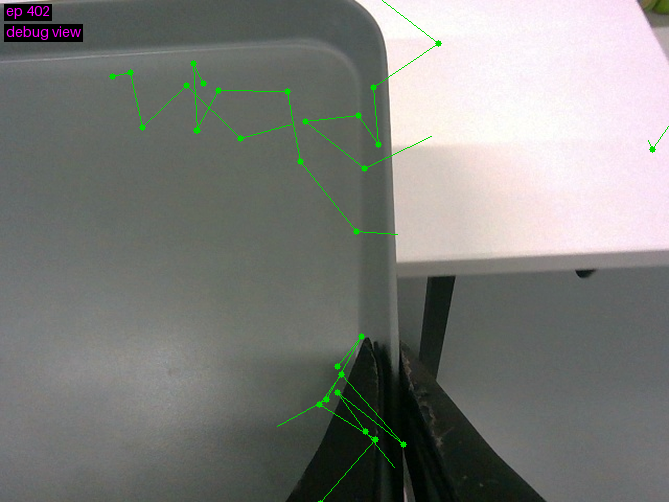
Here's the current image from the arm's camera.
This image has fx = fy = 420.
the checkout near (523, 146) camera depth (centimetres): 27.6
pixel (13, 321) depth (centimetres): 11.8
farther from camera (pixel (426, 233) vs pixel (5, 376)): pixel (426, 233)
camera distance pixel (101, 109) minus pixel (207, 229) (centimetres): 2.4
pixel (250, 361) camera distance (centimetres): 10.8
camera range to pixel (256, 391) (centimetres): 10.6
